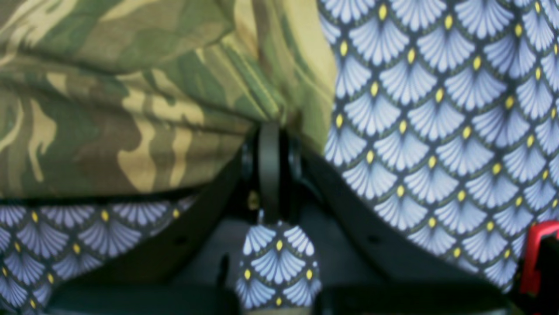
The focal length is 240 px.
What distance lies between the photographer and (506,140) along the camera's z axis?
0.471 ft

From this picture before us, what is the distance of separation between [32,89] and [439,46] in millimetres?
209

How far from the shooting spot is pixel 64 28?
10.5cm

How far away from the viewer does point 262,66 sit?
0.115 meters

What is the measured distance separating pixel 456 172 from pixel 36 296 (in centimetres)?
26.8

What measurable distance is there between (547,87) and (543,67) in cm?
1.2

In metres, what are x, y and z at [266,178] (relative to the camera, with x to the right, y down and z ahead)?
(-0.005, 0.008, 0.091)

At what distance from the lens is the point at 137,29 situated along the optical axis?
10.8 centimetres

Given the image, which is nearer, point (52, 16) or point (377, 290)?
point (377, 290)

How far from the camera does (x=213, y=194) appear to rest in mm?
76

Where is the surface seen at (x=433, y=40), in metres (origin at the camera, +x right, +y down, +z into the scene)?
(0.085, -0.065, 0.131)

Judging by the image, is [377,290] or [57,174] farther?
[57,174]

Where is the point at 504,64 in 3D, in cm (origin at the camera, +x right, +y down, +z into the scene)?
(12.8, -5.3, 13.4)

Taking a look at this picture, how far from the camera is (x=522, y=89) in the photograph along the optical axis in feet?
0.450

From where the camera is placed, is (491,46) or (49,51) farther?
(491,46)

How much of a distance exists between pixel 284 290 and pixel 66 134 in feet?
0.492

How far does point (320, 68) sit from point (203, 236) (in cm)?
9.2

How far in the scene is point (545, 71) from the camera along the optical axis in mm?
135

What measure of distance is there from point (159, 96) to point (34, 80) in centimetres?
5.6

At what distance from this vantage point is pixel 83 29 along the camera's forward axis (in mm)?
106

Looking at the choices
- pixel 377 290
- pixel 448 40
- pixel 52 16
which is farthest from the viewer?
pixel 448 40

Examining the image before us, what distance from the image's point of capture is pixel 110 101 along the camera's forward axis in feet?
0.367

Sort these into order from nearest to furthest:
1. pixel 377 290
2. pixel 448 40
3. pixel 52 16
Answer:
pixel 377 290
pixel 52 16
pixel 448 40
